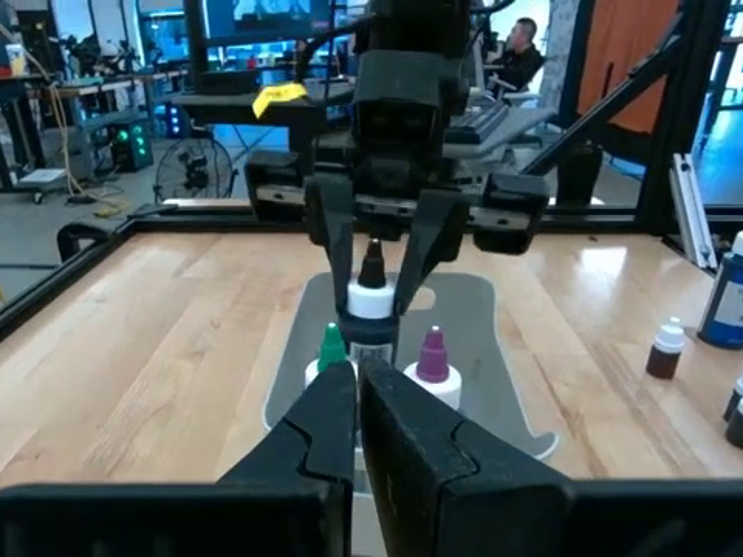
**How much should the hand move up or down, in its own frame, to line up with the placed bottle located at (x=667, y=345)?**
0.121 meters down.

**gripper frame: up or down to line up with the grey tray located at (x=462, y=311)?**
Down.

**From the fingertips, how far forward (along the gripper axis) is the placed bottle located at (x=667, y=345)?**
0.248 meters.

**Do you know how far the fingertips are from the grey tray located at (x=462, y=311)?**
0.321 meters.

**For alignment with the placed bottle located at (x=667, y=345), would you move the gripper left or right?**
Right.

